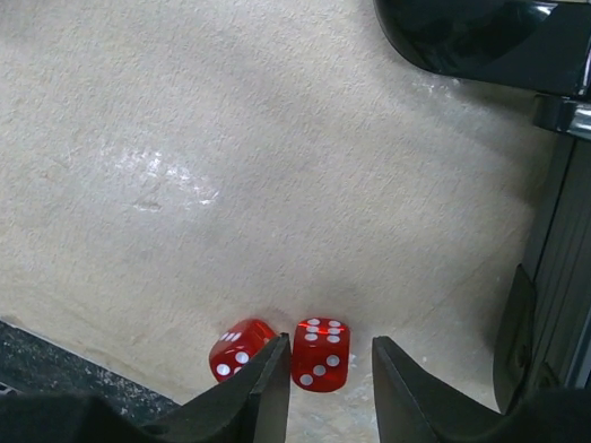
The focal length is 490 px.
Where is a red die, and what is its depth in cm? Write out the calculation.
Location: (321, 336)
Edge pixels: (317, 391), (323, 318)
Size in the image = sqrt((323 - 317)**2 + (391 - 318)**2) = 73 px
True size ~ 2.3 cm
Distance = focal length * true size / size in the image = 490 * 2.3 / 73 = 15.4 cm
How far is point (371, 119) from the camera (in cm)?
14.3
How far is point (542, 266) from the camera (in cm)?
13.0
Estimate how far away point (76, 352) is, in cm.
17.2
